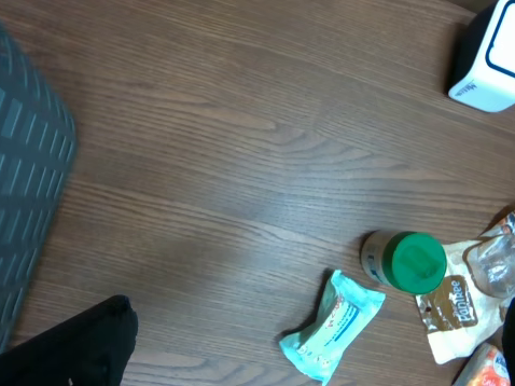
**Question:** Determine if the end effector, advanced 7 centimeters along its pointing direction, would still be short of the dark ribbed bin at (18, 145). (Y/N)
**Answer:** Y.

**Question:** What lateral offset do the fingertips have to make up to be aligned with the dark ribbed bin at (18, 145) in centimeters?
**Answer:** Left: 20.9 centimeters.

